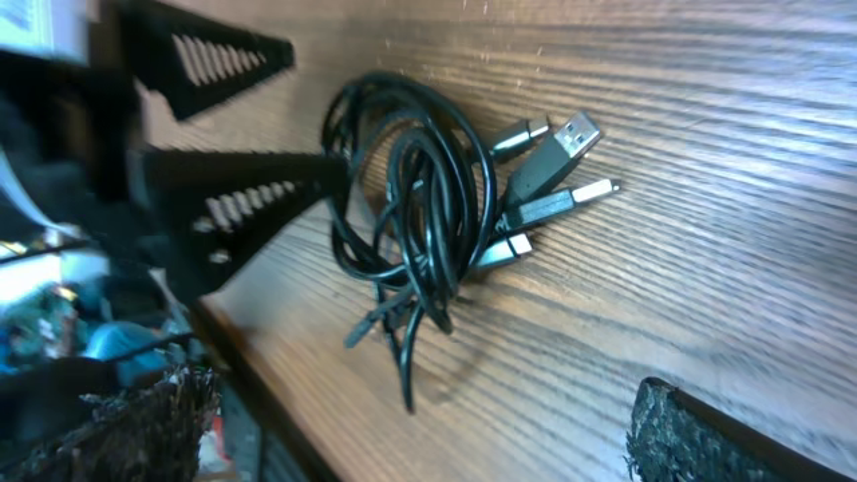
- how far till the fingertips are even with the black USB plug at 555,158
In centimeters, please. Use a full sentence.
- Counting only the direction the gripper points, the black USB plug at 555,158 is ahead of the jaw tips by 8.6 centimetres.
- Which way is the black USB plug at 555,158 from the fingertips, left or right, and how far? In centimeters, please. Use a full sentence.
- With respect to the gripper tips, the lateral displacement of the black USB plug at 555,158 is 4.7 centimetres right.
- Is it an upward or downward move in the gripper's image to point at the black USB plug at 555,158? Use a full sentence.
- In the wrist camera image, pointing straight at the black USB plug at 555,158 requires the gripper to move up.
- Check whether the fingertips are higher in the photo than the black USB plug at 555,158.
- No.
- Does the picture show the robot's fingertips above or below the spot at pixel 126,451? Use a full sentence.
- In the picture, the robot's fingertips are above the spot at pixel 126,451.
